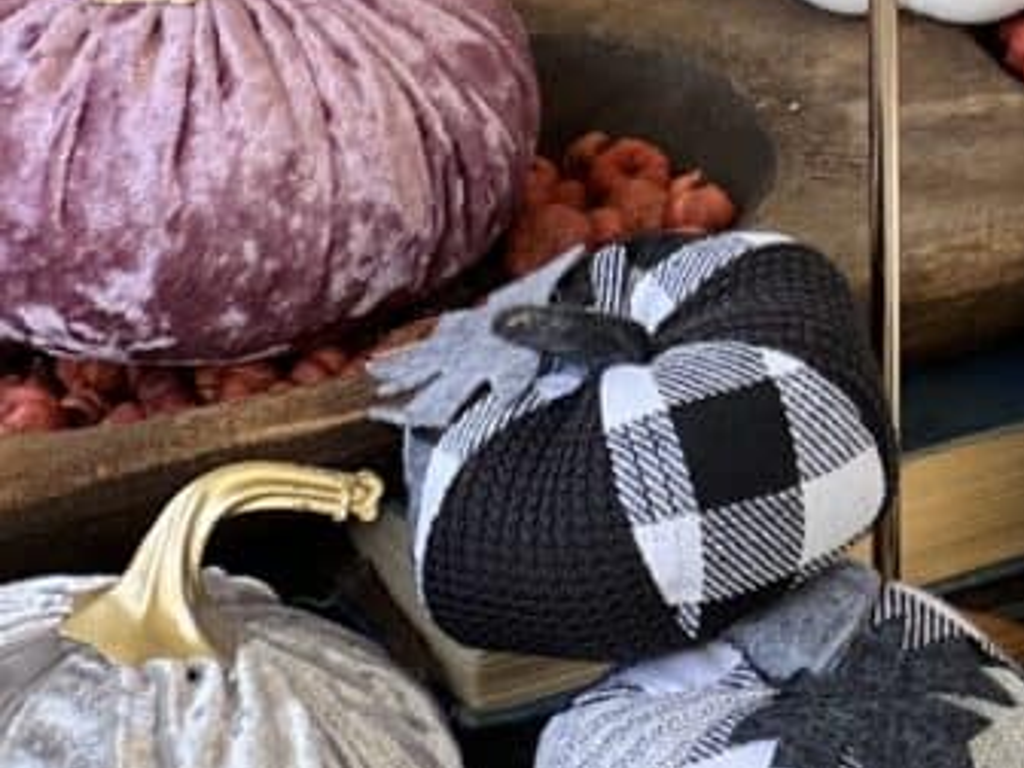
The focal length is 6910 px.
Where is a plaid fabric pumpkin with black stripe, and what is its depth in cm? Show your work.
Position in the image: (638, 446)
Endpoints: (419, 534), (870, 352)
Size in the image = √((870 − 419)² + (534 − 352)²) = 486 px
True size ≈ 8.3 cm
Depth = focal length × true size / size in the image = 6910 × 8.3 / 486 = 118.0 cm
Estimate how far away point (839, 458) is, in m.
1.190
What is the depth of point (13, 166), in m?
1.276
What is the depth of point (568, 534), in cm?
117.7
